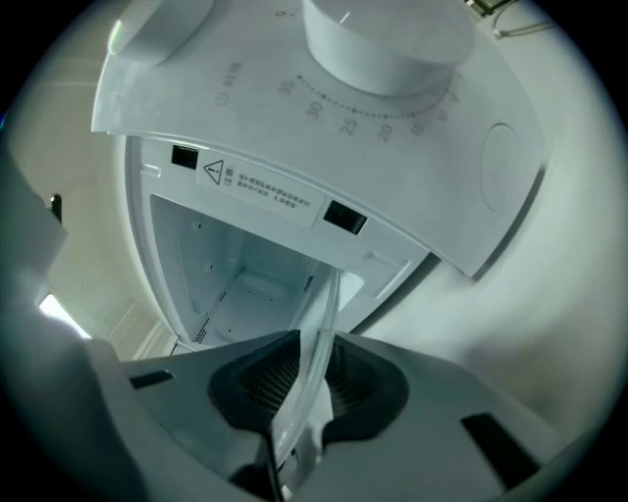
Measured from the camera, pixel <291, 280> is 45 centimetres away.
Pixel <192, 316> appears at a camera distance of 22 centimetres.
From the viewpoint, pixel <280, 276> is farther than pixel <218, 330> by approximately 17 centimetres.
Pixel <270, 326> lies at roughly 35 centimetres from the camera.
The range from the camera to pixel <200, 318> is 25 centimetres.
